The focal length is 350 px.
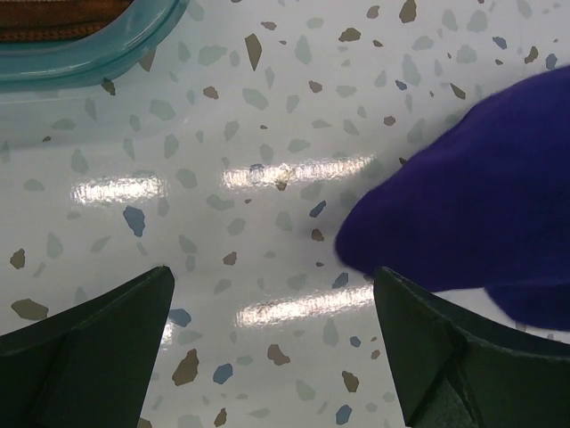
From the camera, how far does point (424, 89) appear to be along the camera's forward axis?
28.6cm

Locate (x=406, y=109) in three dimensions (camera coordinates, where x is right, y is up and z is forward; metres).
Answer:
(0.095, 0.088, 0.282)

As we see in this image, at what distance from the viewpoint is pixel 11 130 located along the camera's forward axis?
8.63 inches

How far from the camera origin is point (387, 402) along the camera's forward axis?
0.902 ft

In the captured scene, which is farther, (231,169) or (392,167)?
(392,167)

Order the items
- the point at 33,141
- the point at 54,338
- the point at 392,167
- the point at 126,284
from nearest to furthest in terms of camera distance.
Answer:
the point at 54,338
the point at 126,284
the point at 33,141
the point at 392,167

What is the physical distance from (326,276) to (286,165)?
89 mm

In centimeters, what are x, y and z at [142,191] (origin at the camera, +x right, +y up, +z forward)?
(-10.2, 1.7, 23.6)

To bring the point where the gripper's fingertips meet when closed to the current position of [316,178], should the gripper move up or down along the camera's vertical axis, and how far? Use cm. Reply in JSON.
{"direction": "up", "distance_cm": 5.3}

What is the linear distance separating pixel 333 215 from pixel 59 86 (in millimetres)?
207

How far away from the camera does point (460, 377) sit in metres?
0.076

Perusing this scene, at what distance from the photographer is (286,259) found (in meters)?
0.258

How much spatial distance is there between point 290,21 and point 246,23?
0.112ft

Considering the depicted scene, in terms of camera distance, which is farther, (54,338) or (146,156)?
(146,156)

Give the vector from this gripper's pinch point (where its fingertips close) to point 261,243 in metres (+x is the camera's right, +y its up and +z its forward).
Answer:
(-0.013, 0.005, 0.106)

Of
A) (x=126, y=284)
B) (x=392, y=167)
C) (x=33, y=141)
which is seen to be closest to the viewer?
(x=126, y=284)

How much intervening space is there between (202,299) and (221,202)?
69 mm

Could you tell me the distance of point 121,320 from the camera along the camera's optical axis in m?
0.102

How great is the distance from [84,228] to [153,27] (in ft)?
0.455

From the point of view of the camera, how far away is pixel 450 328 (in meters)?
0.083

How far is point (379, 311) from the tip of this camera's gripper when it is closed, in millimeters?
47

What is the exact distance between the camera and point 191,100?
0.244m

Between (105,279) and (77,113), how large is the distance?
0.366 feet

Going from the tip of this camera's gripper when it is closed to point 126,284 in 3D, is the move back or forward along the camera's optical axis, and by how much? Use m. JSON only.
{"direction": "back", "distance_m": 0.030}

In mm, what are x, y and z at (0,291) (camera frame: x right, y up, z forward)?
(-183, -47, 217)

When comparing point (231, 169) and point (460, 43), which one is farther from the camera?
point (460, 43)

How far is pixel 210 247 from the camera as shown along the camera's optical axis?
0.246 metres
